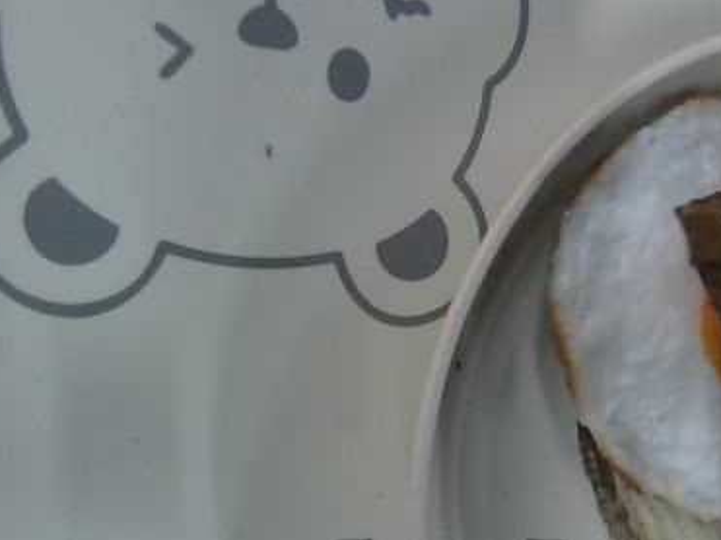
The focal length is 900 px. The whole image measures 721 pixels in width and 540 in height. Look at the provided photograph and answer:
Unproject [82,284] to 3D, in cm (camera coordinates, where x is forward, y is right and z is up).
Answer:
(17.2, -5.3, -0.3)

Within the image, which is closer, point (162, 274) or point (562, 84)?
point (162, 274)

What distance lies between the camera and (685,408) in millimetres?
181

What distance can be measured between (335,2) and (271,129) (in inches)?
1.15

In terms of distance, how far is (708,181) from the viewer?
0.586 ft

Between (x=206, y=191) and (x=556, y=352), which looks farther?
(x=556, y=352)

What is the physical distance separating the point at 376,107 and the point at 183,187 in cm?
4.4

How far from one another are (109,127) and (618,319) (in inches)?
4.16

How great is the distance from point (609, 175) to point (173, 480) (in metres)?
0.11

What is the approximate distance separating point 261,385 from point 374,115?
0.200 ft

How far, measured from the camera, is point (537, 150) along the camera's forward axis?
0.665 feet

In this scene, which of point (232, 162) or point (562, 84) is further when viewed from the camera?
point (562, 84)

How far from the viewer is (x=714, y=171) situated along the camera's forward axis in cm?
17.9

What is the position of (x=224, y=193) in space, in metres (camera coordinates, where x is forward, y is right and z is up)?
(0.180, -0.027, 0.015)

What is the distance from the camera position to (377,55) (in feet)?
0.62

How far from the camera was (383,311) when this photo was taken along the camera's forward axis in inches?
7.60

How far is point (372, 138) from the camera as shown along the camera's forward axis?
189 millimetres

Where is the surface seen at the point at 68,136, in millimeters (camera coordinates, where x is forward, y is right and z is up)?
(169, -54, 25)

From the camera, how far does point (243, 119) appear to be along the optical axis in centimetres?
18.0

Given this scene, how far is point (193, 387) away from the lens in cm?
18.0

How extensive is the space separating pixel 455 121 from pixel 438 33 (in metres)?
0.02
